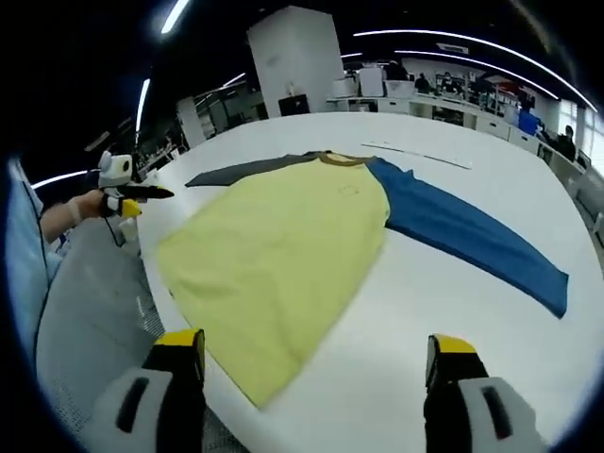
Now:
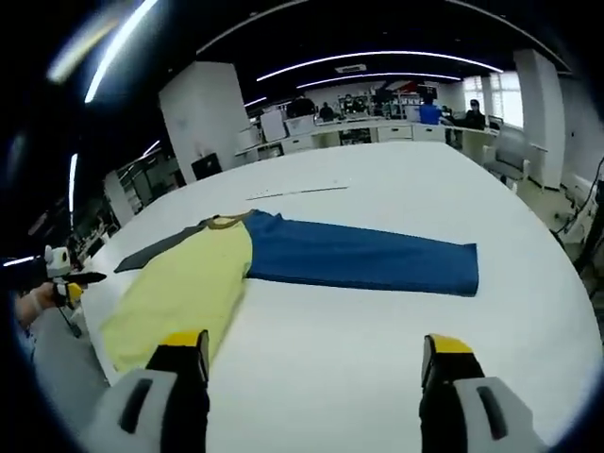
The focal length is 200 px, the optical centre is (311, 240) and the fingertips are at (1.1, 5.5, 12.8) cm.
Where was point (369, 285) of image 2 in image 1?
[501, 275]
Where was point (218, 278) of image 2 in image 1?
[344, 217]
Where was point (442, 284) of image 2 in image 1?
[544, 298]
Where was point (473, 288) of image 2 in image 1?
[562, 311]
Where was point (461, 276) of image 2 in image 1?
[557, 297]
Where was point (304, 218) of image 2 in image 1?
[436, 185]
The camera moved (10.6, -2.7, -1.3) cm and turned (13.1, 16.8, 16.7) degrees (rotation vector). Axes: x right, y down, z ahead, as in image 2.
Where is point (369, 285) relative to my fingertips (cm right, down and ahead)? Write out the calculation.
Match in image 1: (501, 275)
Lens distortion: too large to triangulate
Depth: about 20.0 cm
Right of the camera: about 6.0 cm
Down from the camera: about 4.7 cm
Offset = (right, down, depth) - fingertips = (6.0, 4.7, 20.0) - (1.1, 5.5, 12.8) = (4.9, -0.8, 7.2) cm
Would the fingertips close on that exact spot? no
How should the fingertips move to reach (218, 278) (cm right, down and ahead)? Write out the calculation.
Match in image 1: (344, 217)
Lens distortion: too large to triangulate
Depth: about 25.5 cm
Right of the camera: about -13.1 cm
Down from the camera: about 5.4 cm
Offset = (right, down, depth) - fingertips = (-13.1, 5.4, 25.5) - (1.1, 5.5, 12.8) = (-14.2, -0.1, 12.7) cm
Would the fingertips close on that exact spot? no
